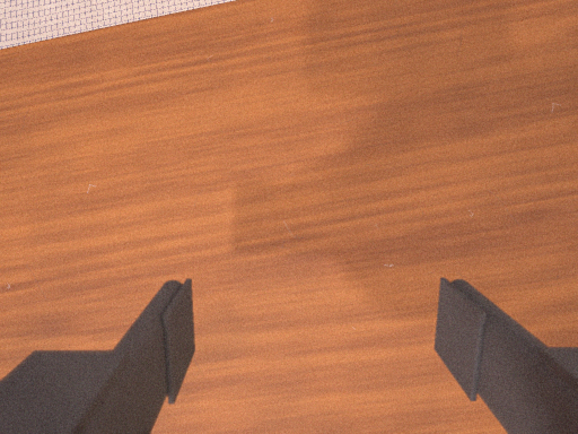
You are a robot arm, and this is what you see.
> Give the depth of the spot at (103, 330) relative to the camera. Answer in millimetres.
191 millimetres
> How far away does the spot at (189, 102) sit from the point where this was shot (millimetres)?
203 millimetres
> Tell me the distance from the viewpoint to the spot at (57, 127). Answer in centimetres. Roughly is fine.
21 centimetres
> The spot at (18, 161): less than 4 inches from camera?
no
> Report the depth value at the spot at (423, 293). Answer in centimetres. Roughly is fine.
18 centimetres
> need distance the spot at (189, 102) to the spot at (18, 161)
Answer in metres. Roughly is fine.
0.10 metres
